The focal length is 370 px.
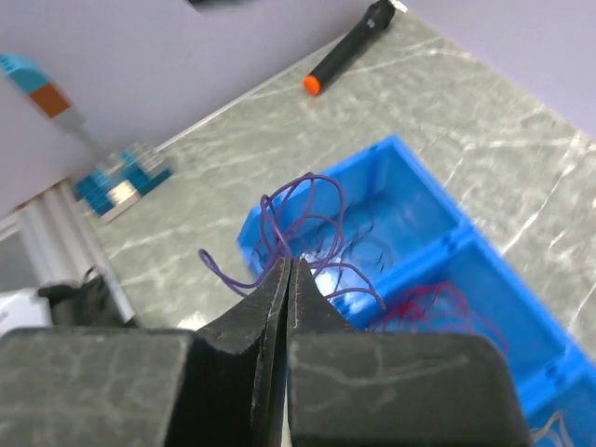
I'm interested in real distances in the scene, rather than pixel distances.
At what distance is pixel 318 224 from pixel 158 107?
33.1 centimetres

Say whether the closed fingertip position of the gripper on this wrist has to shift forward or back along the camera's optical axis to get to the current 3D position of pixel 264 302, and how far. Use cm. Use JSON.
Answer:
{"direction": "back", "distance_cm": 5.3}

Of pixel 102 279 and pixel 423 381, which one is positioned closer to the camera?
pixel 423 381

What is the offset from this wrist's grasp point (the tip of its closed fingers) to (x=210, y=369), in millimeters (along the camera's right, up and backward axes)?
(-5, 2, 108)

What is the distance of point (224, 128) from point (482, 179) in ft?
1.39

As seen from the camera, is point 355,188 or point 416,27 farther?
point 416,27

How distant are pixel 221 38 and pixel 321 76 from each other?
174mm

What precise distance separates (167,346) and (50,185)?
697 mm

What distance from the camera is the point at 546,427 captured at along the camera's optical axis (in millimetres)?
395

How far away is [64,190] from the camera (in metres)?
0.59

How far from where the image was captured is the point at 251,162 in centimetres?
59.1

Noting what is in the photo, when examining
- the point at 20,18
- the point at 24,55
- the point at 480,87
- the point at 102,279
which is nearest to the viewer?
the point at 20,18

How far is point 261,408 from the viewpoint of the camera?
60 mm

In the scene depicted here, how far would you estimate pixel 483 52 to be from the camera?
63.6 cm

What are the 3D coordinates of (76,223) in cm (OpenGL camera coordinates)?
(-35.8, -0.2, -56.6)

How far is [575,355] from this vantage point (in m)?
0.34

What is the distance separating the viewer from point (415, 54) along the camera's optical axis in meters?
0.67

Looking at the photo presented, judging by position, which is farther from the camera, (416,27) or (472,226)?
(416,27)

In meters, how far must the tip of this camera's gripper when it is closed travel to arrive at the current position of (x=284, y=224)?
0.32

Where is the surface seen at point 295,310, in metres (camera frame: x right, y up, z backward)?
(-0.003, -0.022, -0.091)

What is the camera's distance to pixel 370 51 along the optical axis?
0.68 meters

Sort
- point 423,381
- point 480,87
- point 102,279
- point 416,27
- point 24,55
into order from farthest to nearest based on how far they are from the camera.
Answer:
point 416,27 → point 480,87 → point 102,279 → point 24,55 → point 423,381

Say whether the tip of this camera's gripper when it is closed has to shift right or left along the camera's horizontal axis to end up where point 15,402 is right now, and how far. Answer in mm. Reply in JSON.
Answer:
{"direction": "left", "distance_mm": 19}

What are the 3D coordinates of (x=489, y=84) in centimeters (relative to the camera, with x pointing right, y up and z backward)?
(31.6, 23.7, -62.3)

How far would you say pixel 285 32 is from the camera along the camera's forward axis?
65.0 centimetres

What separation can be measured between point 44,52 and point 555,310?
0.71 metres

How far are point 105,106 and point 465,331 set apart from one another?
59.2 centimetres
